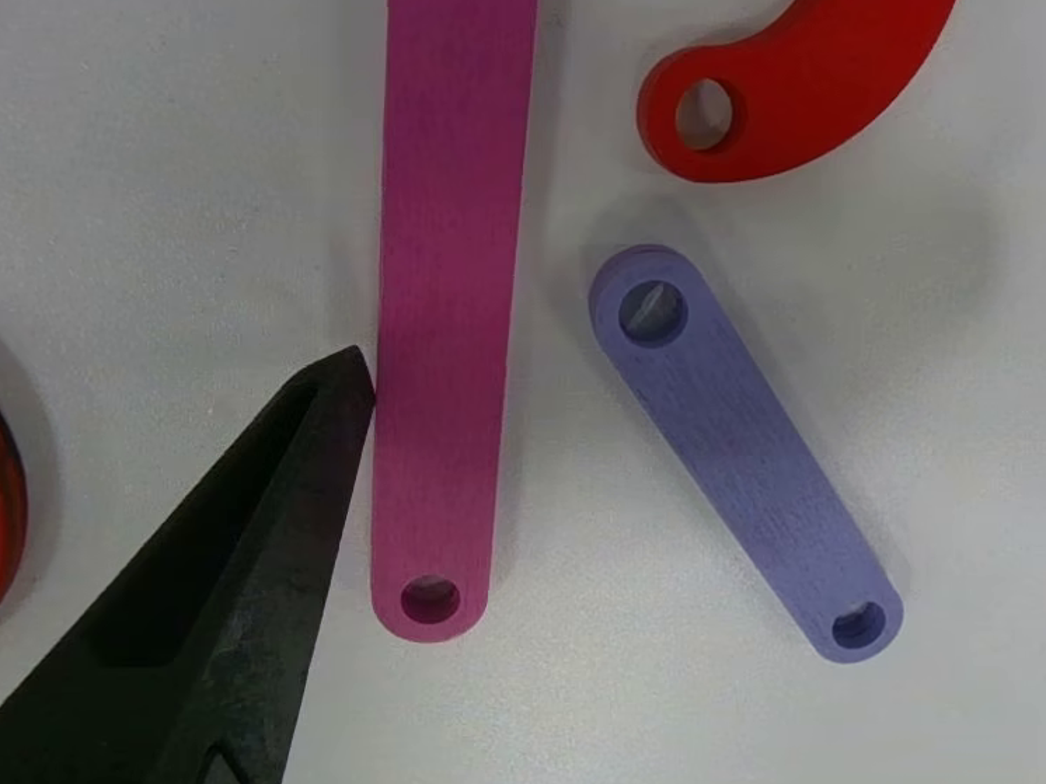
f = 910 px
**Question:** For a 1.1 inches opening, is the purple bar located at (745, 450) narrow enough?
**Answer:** Yes

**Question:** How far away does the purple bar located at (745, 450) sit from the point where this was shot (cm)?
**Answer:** Somewhere near 14.3 centimeters.

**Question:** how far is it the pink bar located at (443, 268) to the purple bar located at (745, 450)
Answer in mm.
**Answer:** About 54 millimeters.

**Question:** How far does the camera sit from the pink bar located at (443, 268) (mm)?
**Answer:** Maybe 123 millimeters.

